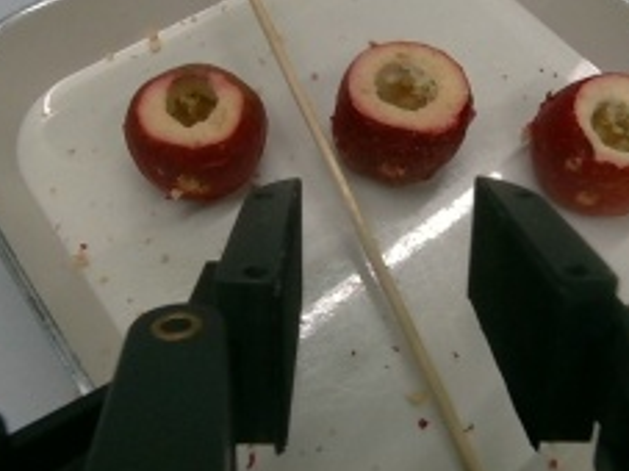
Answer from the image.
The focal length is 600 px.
Which direction should the thin wooden skewer located at [475, 466] be nudged, right or left, to bring it sideways toward the fruit located at [195, 126] in the picture?
A) right B) left
-> B
If you cropped rows off the bottom of the photo one at a time, which of the fruit located at [195, 126] or the thin wooden skewer located at [475, 466] would disappear first?
A) the thin wooden skewer B) the fruit
-> A
Rotate the picture so its left edge becomes the top. Is the thin wooden skewer located at [475, 466] now above or below the fruit located at [195, 126]?
A) below B) above
-> A
